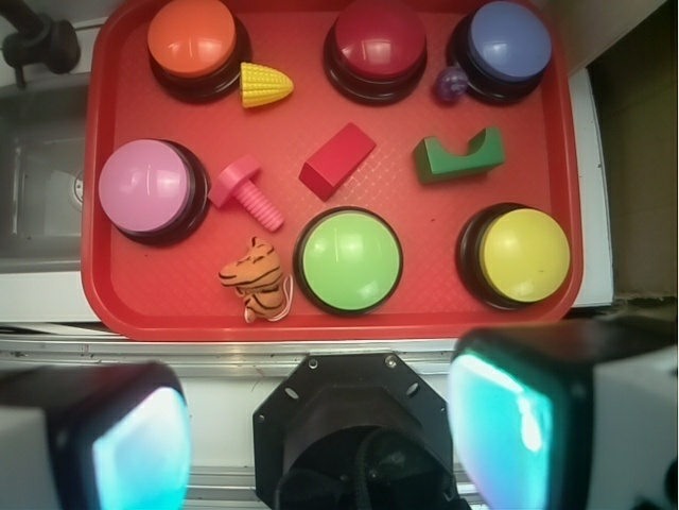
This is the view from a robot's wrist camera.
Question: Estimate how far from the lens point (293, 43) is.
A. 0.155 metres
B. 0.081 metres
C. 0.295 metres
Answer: C

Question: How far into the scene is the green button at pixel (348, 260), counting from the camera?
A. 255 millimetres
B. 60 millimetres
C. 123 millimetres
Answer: A

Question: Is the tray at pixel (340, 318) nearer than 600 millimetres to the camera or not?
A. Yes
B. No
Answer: A

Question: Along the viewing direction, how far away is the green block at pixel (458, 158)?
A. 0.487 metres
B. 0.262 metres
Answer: B

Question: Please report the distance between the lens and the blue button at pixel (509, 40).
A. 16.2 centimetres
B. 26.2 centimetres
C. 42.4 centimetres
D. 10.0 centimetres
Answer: B

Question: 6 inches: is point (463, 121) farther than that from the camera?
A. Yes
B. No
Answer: A

